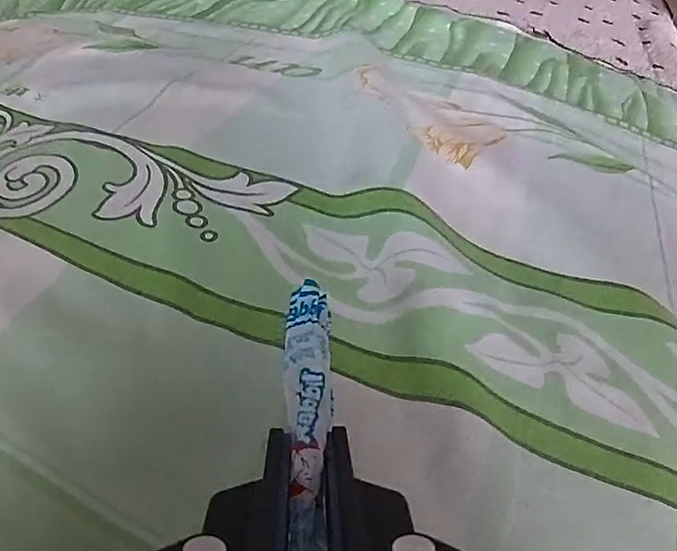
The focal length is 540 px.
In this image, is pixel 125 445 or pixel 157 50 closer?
pixel 125 445

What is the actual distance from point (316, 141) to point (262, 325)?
133 mm

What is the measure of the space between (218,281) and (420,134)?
0.157 m

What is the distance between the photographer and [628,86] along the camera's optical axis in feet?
1.354

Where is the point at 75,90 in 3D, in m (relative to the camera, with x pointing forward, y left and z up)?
(0.326, 0.179, 0.130)

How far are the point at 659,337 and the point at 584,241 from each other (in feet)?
0.208

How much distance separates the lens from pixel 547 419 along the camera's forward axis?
17.5 cm

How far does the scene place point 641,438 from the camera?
0.171 m

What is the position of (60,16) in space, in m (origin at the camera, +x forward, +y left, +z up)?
(0.448, 0.275, 0.267)

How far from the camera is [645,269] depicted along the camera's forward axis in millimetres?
240

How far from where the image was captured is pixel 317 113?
1.040ft

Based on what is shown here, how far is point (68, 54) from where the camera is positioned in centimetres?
37.6

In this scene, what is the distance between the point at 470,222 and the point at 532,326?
0.210 feet

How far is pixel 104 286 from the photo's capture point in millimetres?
207

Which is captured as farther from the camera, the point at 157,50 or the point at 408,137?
the point at 157,50

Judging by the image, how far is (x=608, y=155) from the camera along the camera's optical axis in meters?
0.319

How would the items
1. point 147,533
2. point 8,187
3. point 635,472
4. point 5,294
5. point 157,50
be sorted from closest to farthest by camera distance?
point 147,533 → point 635,472 → point 5,294 → point 8,187 → point 157,50

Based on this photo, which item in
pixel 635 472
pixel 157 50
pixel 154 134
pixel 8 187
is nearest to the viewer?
pixel 635 472

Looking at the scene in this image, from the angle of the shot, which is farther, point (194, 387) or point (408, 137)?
point (408, 137)

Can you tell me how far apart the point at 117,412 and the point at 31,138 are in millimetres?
205

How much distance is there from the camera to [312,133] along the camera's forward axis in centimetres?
30.1

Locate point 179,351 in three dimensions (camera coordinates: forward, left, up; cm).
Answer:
(18.9, 5.8, -2.7)

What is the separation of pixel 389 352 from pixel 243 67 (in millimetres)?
263
